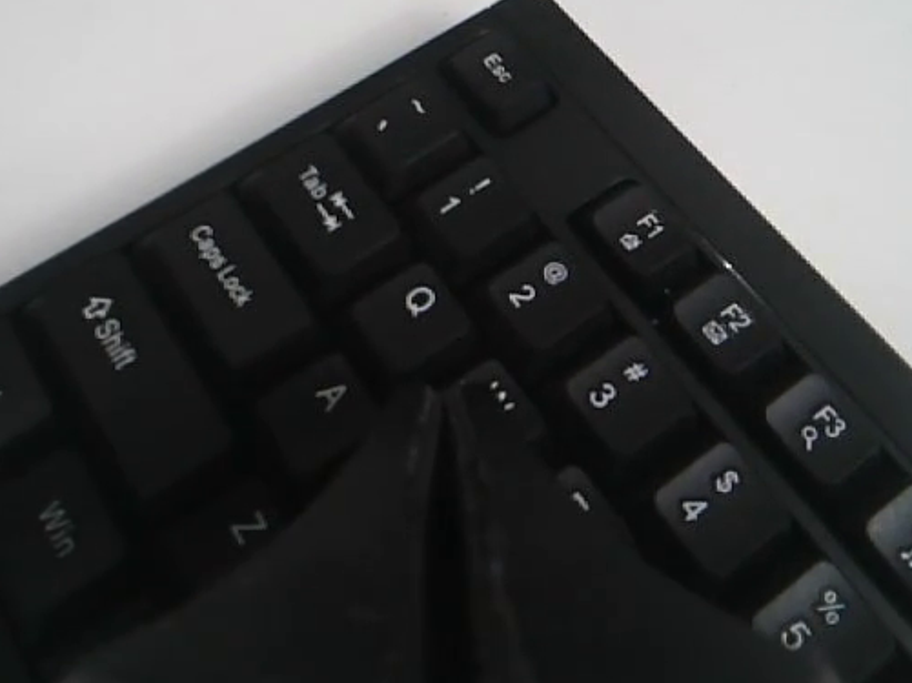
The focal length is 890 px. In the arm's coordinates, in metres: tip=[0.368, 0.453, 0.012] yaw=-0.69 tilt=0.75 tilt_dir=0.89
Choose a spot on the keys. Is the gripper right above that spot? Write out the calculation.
Keys: at (213, 283)
Spot straight below the gripper: (438, 514)
Error right in the picture: about -0.035 m
Error up in the picture: about 0.032 m
Picture right, in the arm's axes = (cos(yaw), sin(yaw)) = (cos(-0.69), sin(-0.69)) = (0.771, -0.637)
Picture up, in the arm's axes = (-sin(yaw), cos(yaw)) = (0.637, 0.771)
Move = error right * picture right + error up * picture up = -0.035 * (0.771, -0.637) + 0.032 * (0.637, 0.771) = (-0.007, 0.047) m
New position = tip + move = (0.368, 0.453) + (-0.007, 0.047) = (0.361, 0.500) m
Distance to move = sqrt((-0.007)^2 + 0.047^2) = 0.048 m
Lined up (within 0.02 m)? 0.048 >= 0.02, so no
